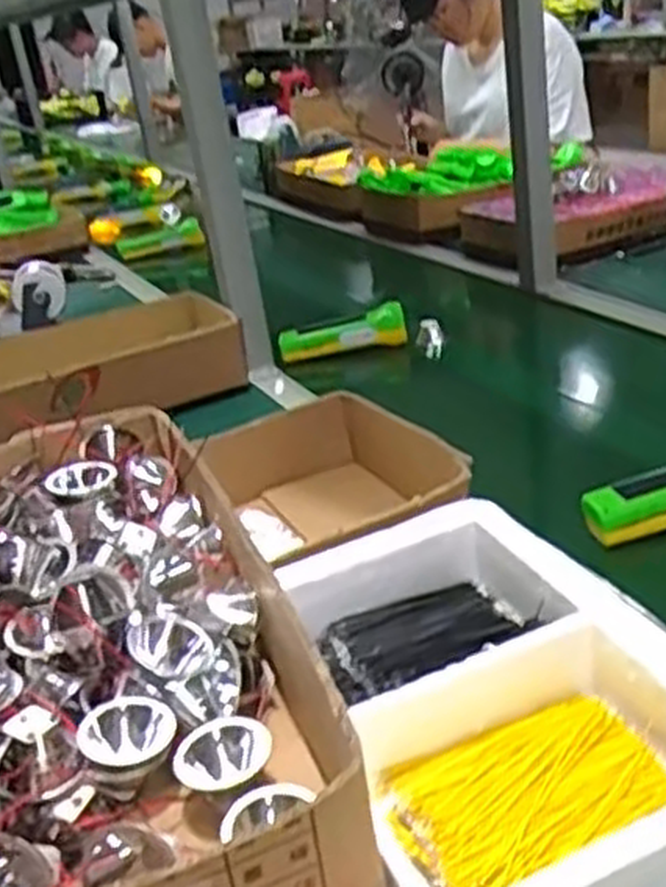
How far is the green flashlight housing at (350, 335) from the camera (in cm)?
126.9
